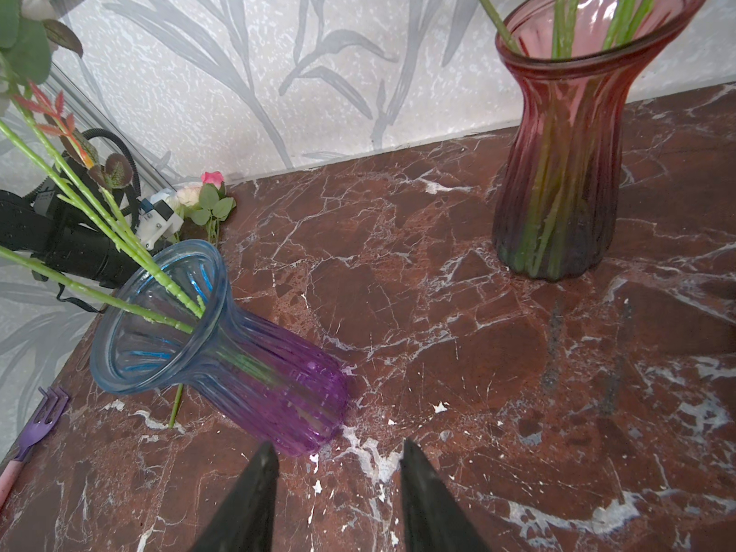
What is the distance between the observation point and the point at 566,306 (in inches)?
13.08

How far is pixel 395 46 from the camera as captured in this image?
472mm

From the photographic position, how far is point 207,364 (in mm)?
174

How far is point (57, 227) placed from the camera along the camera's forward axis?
0.996 ft

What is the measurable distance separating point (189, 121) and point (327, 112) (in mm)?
312

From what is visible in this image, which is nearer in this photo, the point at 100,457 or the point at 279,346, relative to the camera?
the point at 279,346

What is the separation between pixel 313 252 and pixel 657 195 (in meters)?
0.413

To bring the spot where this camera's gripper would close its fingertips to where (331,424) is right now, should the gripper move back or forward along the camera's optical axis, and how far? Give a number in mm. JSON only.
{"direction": "forward", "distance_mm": 215}

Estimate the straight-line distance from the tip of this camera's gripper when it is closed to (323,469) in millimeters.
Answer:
260

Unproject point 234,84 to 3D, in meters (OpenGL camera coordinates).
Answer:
(-0.248, 0.330, -0.550)

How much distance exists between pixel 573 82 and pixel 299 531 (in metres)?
0.394

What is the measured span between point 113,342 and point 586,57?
0.327 m

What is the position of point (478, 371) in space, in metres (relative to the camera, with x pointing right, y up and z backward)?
(0.107, -0.089, -0.323)

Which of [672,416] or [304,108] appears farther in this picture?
[304,108]

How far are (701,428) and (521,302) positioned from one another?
0.146m

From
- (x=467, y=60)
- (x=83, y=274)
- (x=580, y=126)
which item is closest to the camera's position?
(x=580, y=126)

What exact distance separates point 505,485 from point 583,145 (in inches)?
10.00

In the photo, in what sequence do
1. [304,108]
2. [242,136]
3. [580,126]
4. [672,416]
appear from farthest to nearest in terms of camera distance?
[242,136], [304,108], [672,416], [580,126]

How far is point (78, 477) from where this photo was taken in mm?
397

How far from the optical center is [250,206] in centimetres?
61.8

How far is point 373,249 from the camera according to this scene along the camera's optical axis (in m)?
0.451

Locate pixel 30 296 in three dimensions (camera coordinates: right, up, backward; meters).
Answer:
(-0.673, -0.037, -0.544)

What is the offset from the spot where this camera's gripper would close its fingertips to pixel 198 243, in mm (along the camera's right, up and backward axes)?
(-108, 73, -113)

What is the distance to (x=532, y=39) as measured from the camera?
23.7 centimetres

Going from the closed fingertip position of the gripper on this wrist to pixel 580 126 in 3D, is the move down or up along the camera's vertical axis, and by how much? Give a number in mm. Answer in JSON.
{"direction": "up", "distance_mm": 147}

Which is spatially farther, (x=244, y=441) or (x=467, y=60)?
(x=467, y=60)

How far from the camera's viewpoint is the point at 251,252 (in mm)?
537
